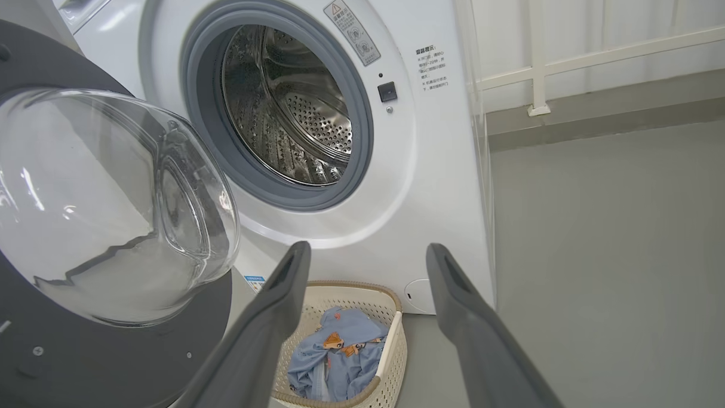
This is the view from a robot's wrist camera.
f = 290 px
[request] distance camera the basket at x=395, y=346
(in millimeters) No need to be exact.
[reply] 439
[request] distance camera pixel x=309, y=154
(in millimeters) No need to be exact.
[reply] 802
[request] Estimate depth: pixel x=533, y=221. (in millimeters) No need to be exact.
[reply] 727
